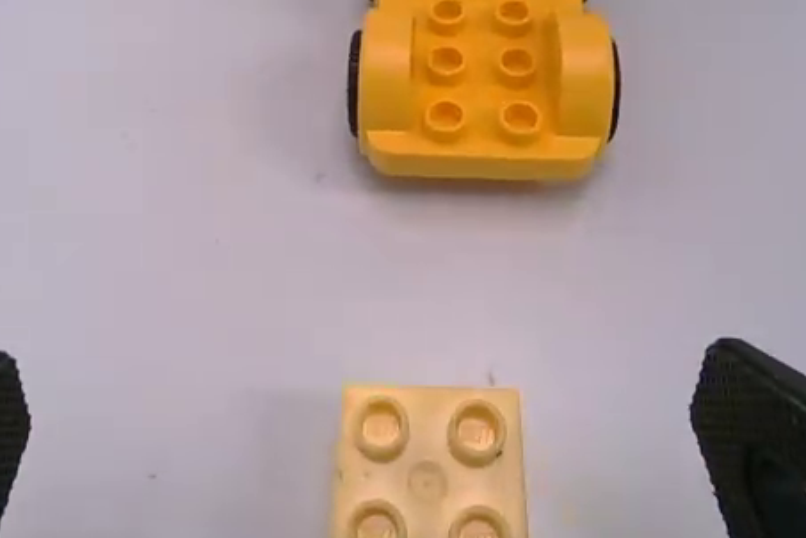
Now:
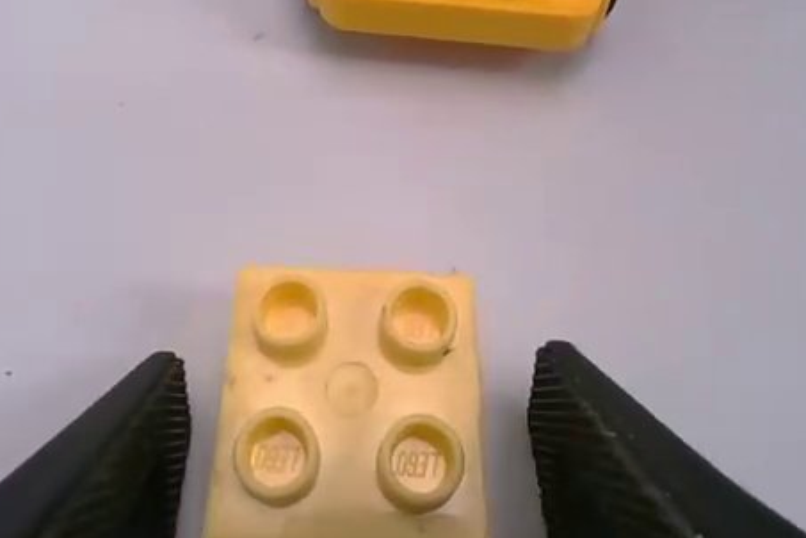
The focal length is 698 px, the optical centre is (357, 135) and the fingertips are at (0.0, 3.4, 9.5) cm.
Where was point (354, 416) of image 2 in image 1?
[430, 504]
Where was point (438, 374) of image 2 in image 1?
[492, 472]
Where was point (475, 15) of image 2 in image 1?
[497, 162]
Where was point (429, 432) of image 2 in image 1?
[486, 518]
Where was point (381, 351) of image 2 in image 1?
[449, 453]
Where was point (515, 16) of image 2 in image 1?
[529, 162]
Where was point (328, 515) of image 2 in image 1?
out of view
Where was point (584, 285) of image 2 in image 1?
[606, 385]
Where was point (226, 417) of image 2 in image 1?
[339, 504]
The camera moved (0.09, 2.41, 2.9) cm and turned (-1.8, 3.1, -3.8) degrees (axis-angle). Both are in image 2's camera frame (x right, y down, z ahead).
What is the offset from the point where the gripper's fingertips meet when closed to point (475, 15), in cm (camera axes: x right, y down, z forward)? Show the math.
In image 1: (497, 162)
Lens distortion: small
With the camera's turn undone = (497, 162) rotated by (1.8, -3.1, 3.8) degrees = (457, 148)
Parallax in y = 148 - 15 = 133 px
Pixels from centre = 148 - 135 = 13 px
Depth = (focal length * move down - pixels from centre * move ahead) / parallax = (698 * 2.41 - 13 * 2.9) / 133 = (1682.18 - 37.7) / 133 = 1644.48 / 133 = 12.4 cm
Right of the camera = (x - centre x) * depth / focal length = (475 - 357) * 12.4 / 698 = 2.1 cm
Down from the camera = (y - centre y) * depth / focal length = (15 - 135) * 12.4 / 698 = -2.1 cm
Offset = (right, down, depth) - fingertips = (2.1, -2.1, 12.4) - (0.0, 3.4, 9.5) = (2.1, -5.5, 2.9) cm
Between the fingers? no
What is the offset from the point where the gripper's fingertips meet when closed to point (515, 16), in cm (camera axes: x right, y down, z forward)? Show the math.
In image 1: (529, 162)
Lens distortion: small
With the camera's turn undone = (529, 162) rotated by (1.8, -3.1, 3.8) degrees = (488, 150)
Parallax in y = 150 - 16 = 134 px
Pixels from centre = 150 - 135 = 15 px
Depth = (focal length * move down - pixels from centre * move ahead) / parallax = (698 * 2.41 - 15 * 2.9) / 134 = (1682.18 - 43.5) / 134 = 1638.68 / 134 = 12.2 cm
Right of the camera = (x - centre x) * depth / focal length = (515 - 357) * 12.2 / 698 = 2.8 cm
Down from the camera = (y - centre y) * depth / focal length = (16 - 135) * 12.2 / 698 = -2.1 cm
Offset = (right, down, depth) - fingertips = (2.8, -2.1, 12.2) - (0.0, 3.4, 9.5) = (2.8, -5.5, 2.7) cm
Between the fingers? no
